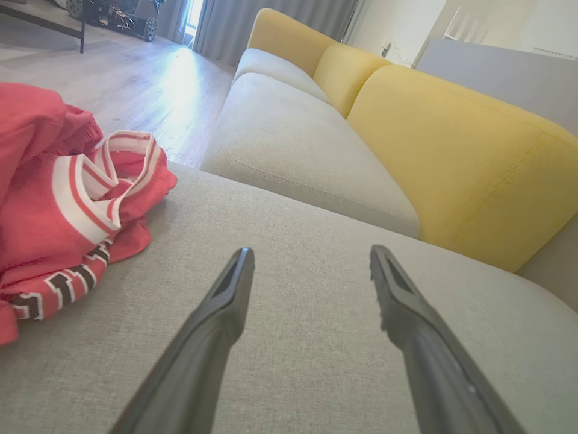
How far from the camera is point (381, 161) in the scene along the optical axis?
1.135m

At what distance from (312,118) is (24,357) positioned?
3.380 ft

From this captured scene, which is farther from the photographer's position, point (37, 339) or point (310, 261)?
point (310, 261)

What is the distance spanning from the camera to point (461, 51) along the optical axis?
4.479ft

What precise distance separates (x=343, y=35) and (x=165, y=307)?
3835mm

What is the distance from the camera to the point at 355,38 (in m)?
2.884

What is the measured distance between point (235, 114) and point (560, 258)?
96.5 centimetres

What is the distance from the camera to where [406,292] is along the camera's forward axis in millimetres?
83

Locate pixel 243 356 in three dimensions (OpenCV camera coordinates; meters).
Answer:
(-0.035, 0.106, 0.222)

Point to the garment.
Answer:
[15, 211]

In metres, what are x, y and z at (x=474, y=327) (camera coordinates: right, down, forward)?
(0.238, 0.141, 0.351)

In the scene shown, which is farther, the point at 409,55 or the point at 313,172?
the point at 409,55

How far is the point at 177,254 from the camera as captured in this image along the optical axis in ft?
0.922

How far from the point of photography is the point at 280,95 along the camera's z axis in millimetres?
1173

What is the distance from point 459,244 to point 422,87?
0.639 metres

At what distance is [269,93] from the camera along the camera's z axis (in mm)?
1135

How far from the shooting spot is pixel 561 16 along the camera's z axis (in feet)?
3.852

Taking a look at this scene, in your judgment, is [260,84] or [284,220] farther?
[260,84]
